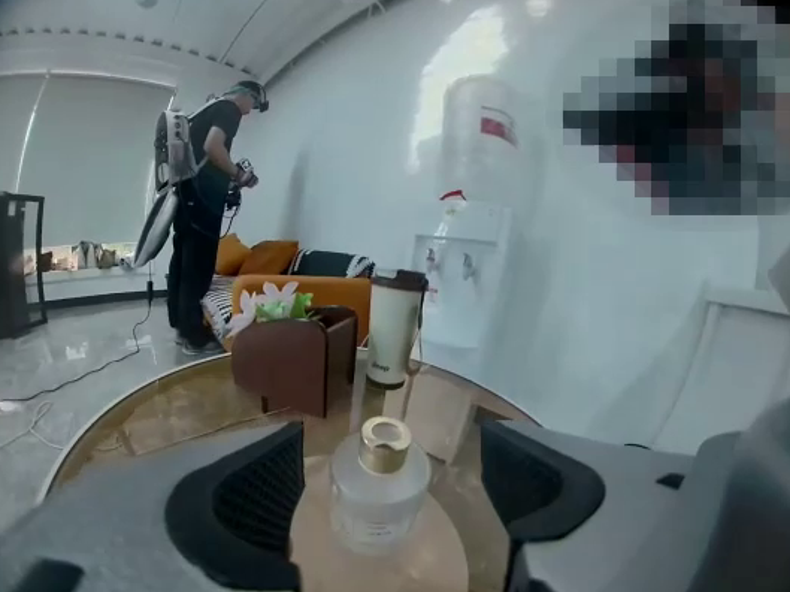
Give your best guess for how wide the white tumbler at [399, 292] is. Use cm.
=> 7.0 centimeters
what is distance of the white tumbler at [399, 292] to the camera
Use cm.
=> 30.8 centimeters
